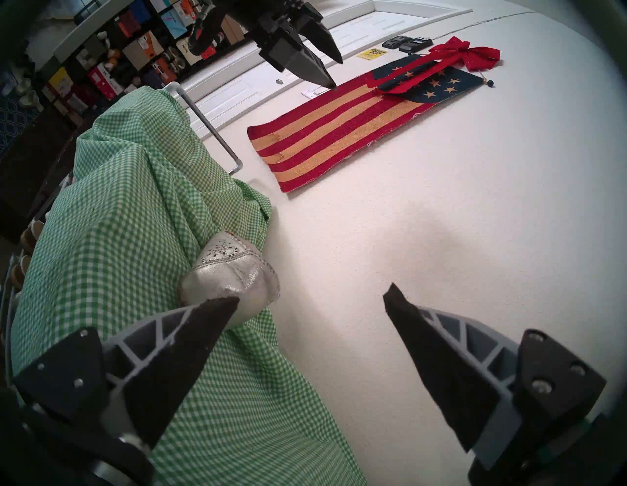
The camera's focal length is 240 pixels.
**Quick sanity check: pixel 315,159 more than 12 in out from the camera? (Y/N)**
Y

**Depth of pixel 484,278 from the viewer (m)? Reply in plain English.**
Looking through the camera, pixel 484,278 is about 0.364 m away.

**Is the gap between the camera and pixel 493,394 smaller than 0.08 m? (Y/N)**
Y

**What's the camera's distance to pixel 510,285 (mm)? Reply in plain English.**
The range from the camera to pixel 510,285 is 344 mm.

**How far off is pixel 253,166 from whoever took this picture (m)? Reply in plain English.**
The depth of pixel 253,166 is 0.728 m.

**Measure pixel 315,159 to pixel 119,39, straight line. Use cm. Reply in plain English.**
Taking depth into account, pixel 315,159 and pixel 119,39 are 184.4 cm apart.

